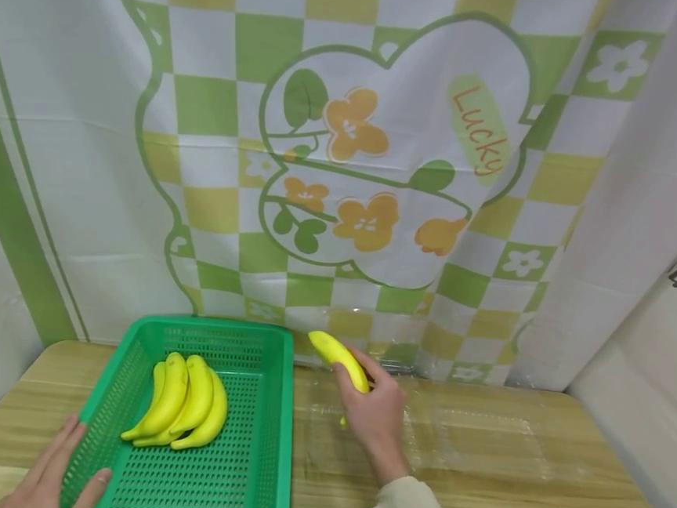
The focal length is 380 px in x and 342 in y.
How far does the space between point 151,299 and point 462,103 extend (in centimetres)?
67.8

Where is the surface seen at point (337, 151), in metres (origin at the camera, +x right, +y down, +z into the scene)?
(-0.002, -0.136, 0.462)

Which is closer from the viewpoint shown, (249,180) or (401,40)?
(401,40)

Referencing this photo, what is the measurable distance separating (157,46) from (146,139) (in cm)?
10.9

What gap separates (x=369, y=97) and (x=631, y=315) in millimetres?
605

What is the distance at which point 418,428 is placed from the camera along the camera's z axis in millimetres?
642

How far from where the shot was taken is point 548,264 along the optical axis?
0.594 metres

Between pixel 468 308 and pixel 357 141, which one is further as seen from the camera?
pixel 468 308

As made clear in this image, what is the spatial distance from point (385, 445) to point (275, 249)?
315mm

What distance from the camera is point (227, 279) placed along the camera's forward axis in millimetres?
591

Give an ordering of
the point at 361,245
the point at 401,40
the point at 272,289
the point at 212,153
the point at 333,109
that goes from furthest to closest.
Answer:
the point at 272,289 > the point at 361,245 > the point at 212,153 > the point at 333,109 > the point at 401,40

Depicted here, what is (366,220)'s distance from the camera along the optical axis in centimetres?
51.6

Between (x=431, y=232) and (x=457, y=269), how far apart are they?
13.4 cm

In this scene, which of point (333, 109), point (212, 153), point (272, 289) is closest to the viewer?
point (333, 109)

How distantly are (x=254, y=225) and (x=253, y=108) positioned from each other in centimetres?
17.0

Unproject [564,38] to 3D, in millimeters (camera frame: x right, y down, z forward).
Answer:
(225, -239, 406)

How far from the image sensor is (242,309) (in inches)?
25.21

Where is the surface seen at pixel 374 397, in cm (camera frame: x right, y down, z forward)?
(4.3, 19.4, 46.9)

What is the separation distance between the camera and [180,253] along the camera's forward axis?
1.848 feet

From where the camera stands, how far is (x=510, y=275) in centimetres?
60.8

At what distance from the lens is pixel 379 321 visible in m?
0.634

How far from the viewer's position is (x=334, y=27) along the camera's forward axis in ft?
1.303
